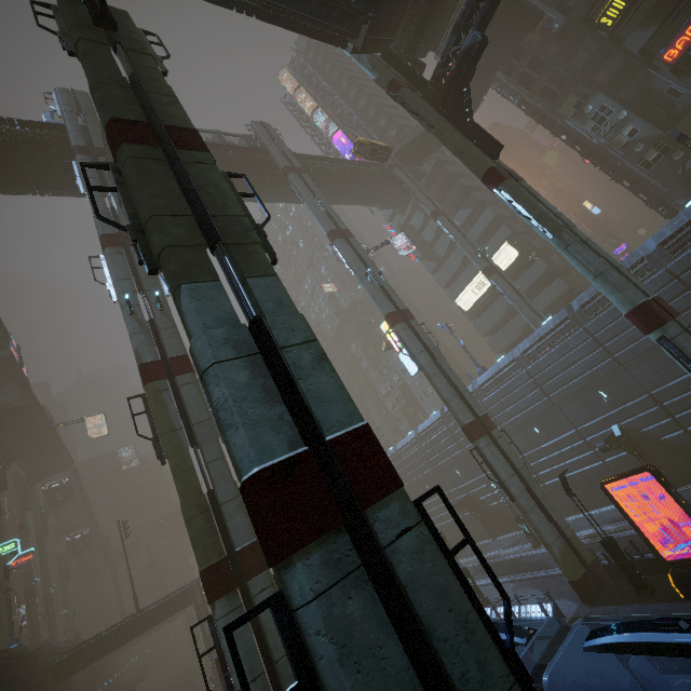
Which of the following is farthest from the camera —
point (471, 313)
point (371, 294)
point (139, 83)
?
point (471, 313)

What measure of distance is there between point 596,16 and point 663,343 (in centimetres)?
3379

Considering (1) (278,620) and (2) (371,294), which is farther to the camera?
(2) (371,294)

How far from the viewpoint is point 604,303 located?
25.4 m

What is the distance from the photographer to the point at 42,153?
84.0 ft

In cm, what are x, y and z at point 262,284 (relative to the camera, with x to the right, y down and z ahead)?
(-162, -120, 678)

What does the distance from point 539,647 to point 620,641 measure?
51.5 feet

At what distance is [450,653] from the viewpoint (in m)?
4.16

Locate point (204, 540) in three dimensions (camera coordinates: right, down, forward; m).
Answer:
(-5.17, 7.15, 12.67)

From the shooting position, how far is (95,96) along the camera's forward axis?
8.78 meters

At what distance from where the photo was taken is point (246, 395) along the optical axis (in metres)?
5.19

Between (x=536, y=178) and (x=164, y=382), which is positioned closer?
(x=164, y=382)

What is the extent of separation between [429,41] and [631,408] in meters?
31.0

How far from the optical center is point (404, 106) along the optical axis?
1906cm

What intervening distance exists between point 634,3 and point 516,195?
27541mm

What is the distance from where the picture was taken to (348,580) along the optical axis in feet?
13.9

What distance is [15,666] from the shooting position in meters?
26.2

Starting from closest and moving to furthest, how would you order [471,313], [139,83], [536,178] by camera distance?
[139,83] → [471,313] → [536,178]

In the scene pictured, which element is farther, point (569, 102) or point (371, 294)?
point (569, 102)

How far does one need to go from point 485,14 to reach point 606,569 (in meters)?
28.6

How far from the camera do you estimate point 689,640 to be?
540 centimetres

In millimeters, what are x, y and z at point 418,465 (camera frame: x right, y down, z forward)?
(9406, 15538, 44594)

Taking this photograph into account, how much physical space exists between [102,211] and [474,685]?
25675mm
